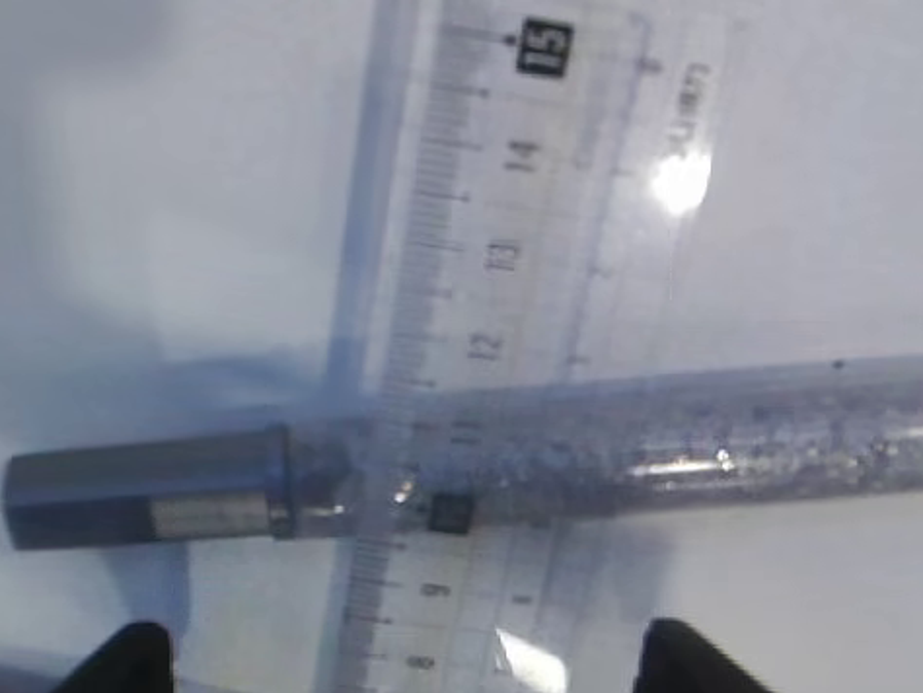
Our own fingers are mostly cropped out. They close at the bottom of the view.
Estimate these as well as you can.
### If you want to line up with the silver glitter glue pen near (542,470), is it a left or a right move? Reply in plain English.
With the gripper as reference, the silver glitter glue pen near (542,470) sits to the right.

